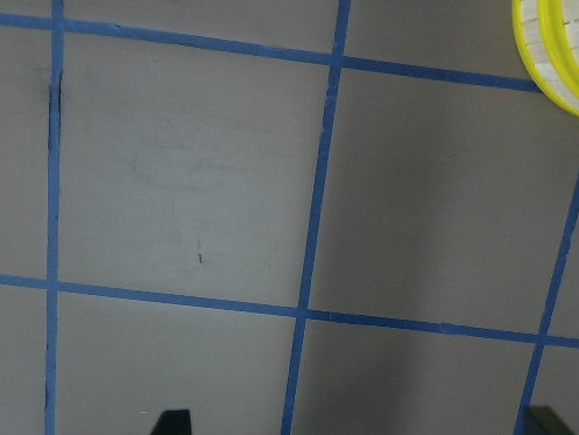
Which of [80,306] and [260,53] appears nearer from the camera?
[260,53]

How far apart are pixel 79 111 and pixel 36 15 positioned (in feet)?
0.277

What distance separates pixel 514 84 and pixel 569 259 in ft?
0.573

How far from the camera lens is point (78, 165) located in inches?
19.48

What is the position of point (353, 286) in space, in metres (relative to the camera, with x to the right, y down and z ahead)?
(0.061, 0.066, 0.513)

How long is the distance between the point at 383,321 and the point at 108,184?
0.288 m

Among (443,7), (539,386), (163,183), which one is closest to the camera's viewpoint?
(443,7)

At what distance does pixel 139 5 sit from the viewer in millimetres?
462

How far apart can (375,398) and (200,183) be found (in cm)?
27.5

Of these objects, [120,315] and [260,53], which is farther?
[120,315]

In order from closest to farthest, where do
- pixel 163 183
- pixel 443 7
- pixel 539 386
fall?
pixel 443 7, pixel 163 183, pixel 539 386

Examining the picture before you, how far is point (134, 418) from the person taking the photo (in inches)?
21.70

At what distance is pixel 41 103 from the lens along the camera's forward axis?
0.483 m

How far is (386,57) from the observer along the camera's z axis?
466mm

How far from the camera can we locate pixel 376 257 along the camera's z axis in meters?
0.507

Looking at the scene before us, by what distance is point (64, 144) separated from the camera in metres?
0.491

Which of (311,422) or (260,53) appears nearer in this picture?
(260,53)

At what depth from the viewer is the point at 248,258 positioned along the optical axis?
1.674ft

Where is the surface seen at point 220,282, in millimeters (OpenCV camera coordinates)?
(-65, 62, 516)

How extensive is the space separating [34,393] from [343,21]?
18.30 inches

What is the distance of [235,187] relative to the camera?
1.625 feet

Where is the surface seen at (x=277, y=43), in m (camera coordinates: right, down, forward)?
(-0.010, -0.149, 0.466)

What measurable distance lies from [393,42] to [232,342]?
0.316 m
